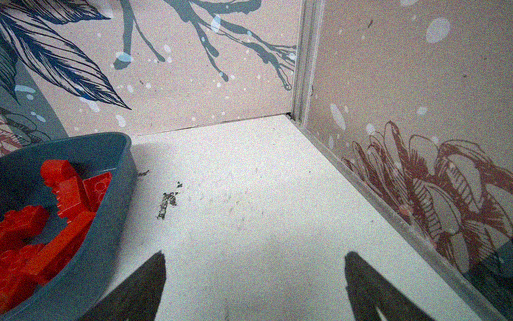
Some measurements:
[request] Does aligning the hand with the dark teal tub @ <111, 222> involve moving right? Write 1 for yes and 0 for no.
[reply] 0
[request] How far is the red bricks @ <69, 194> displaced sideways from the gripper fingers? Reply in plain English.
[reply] For the fingers to line up with the red bricks @ <69, 194>, the hand should shift 23.8 cm left.
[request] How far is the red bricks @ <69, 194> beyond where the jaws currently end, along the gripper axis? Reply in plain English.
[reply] The red bricks @ <69, 194> lies ahead of the gripper tips, along the gripper axis, by 12.7 cm.
